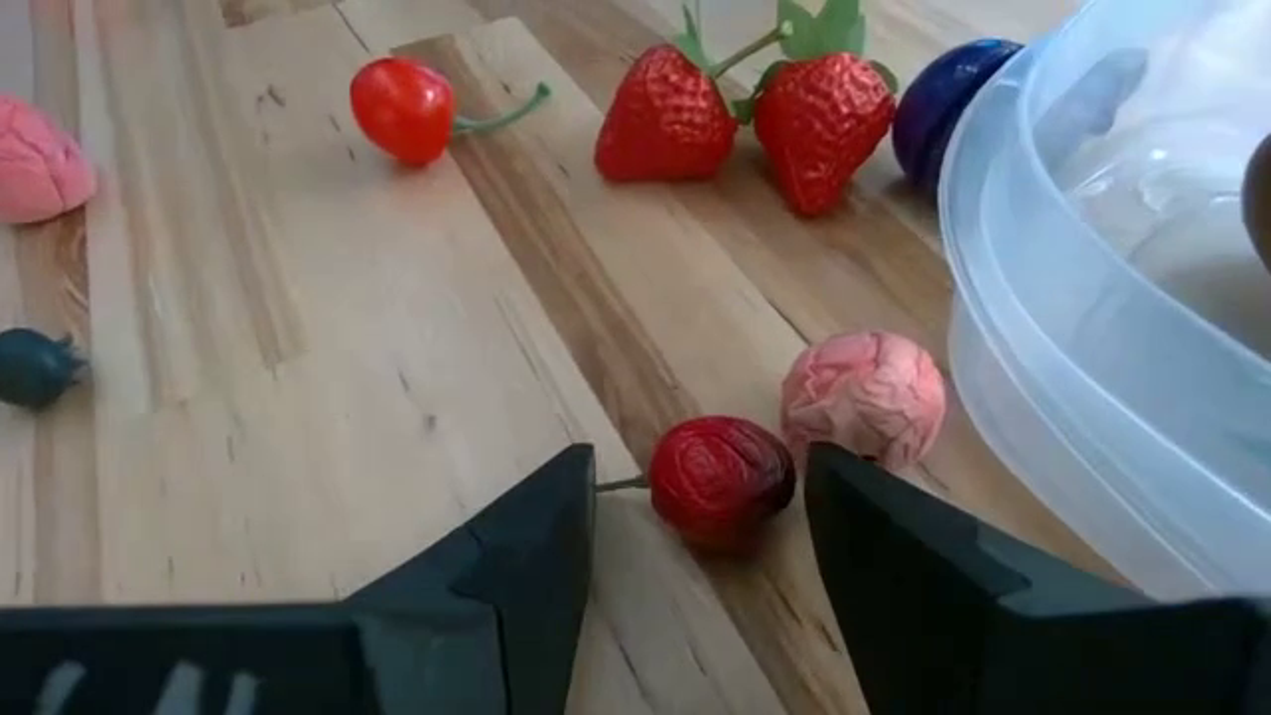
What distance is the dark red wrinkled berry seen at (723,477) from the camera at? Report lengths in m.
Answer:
About 0.099 m from the camera.
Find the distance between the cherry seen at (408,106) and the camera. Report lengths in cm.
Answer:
About 15.8 cm from the camera.
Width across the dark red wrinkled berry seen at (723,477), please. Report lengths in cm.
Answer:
2.1 cm, roughly.
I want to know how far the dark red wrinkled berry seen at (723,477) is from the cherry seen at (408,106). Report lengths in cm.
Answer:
approx 12.3 cm
